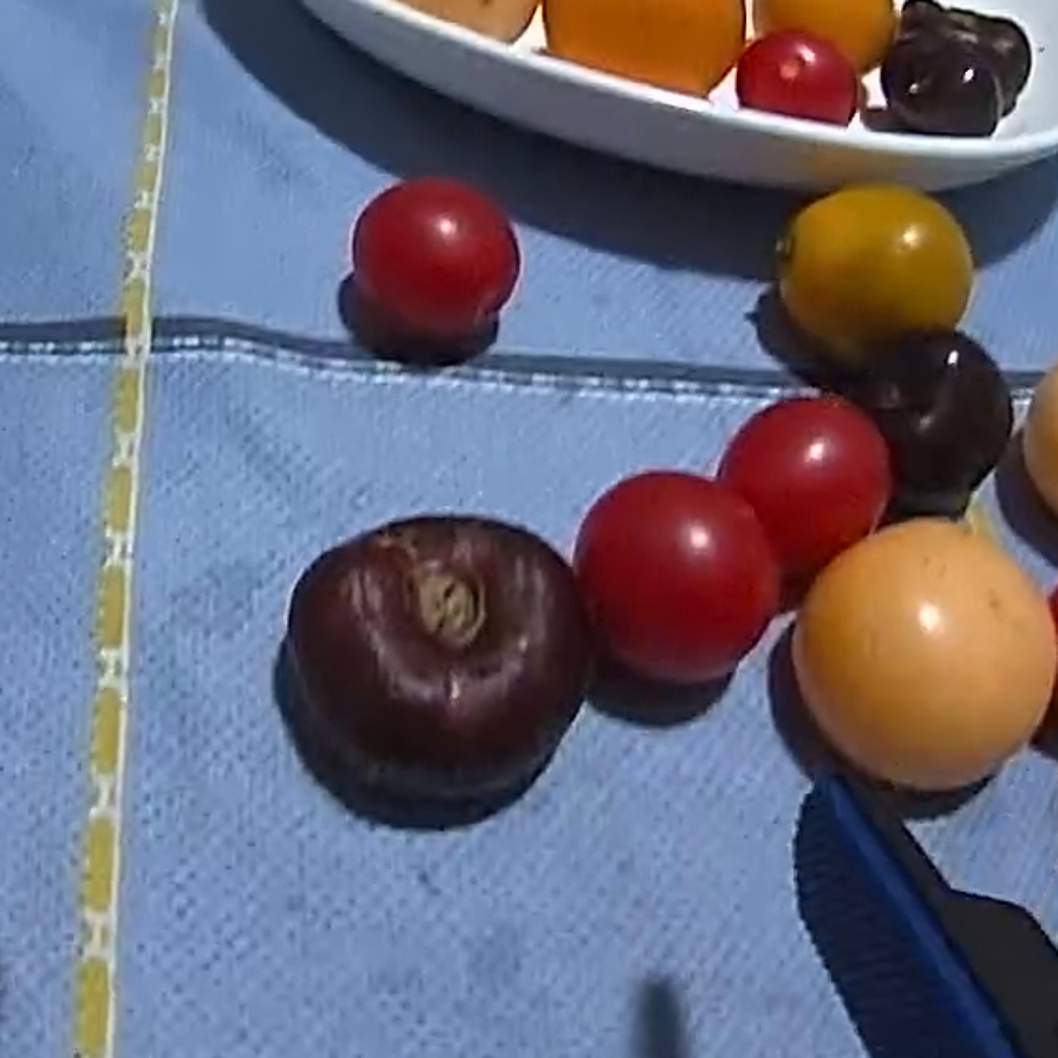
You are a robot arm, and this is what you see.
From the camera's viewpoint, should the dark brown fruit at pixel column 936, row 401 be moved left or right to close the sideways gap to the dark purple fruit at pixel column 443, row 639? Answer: left
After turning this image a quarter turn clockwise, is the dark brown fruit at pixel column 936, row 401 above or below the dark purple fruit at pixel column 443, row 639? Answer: below
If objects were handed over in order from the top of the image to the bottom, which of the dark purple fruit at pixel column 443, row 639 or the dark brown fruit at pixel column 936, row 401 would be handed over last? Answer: the dark purple fruit
